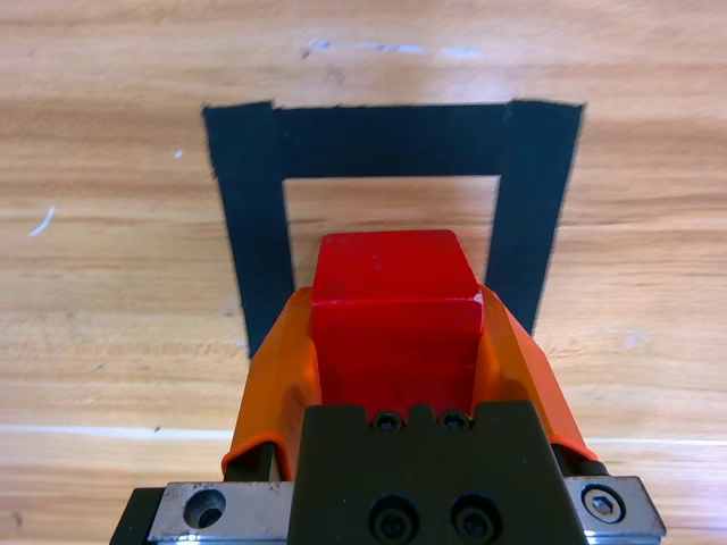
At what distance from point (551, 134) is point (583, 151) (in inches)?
0.42

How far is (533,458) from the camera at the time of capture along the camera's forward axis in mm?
67

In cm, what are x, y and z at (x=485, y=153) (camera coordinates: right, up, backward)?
(3.4, 3.4, -12.5)

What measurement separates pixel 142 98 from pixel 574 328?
0.501 ft

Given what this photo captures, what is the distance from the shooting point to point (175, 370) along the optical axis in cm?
17.2

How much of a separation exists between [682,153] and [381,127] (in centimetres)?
8.4

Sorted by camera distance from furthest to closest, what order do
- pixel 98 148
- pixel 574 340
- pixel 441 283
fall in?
pixel 574 340
pixel 98 148
pixel 441 283

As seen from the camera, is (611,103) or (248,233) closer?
(611,103)

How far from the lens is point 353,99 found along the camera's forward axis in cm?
11.9

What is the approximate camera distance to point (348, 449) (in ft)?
0.231

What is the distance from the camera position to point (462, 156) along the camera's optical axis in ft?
0.411

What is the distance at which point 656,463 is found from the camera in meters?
0.189

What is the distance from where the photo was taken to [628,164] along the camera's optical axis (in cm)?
12.4

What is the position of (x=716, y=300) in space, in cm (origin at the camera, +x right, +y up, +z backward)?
(11.7, -0.8, -14.6)

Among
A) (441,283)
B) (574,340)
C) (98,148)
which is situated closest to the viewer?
(441,283)

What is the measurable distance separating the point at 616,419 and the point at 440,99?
0.144m

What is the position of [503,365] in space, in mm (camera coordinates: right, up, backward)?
(31, -19, -97)

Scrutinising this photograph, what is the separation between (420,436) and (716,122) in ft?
0.386

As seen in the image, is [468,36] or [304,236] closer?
[468,36]

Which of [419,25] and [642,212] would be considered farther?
[642,212]

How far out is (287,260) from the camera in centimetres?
14.5

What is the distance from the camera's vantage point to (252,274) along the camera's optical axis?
0.485ft

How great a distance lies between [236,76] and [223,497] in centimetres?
10.0
